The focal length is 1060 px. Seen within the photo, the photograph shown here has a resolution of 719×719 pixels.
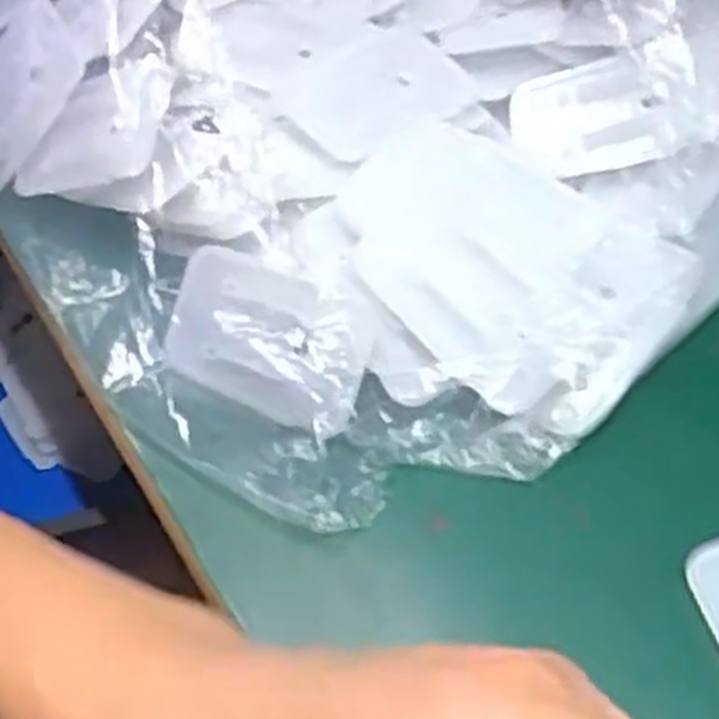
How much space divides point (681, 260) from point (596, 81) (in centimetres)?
8.0

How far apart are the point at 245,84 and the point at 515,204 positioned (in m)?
0.11

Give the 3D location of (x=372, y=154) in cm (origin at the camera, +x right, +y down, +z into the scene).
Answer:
(0.4, -6.7, 34.6)

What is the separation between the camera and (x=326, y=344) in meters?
0.31

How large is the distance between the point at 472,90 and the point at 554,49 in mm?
32

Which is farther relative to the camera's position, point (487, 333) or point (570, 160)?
point (570, 160)

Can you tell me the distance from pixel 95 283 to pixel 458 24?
0.532ft

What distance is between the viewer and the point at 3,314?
0.72 meters

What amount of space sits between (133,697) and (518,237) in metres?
0.20

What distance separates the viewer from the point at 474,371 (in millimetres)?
304

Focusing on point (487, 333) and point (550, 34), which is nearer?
point (487, 333)

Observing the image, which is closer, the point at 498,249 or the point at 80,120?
the point at 498,249

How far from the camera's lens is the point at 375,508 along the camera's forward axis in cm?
30.4

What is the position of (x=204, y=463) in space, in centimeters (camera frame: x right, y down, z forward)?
(-4.6, 3.1, 31.5)

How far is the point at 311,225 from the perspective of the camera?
0.33 metres

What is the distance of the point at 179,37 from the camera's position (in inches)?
15.25

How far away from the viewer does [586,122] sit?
0.36 meters

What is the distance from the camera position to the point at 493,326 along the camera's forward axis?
0.31 meters

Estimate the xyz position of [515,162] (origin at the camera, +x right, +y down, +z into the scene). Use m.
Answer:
(0.051, -0.065, 0.353)

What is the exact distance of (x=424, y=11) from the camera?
0.40 metres
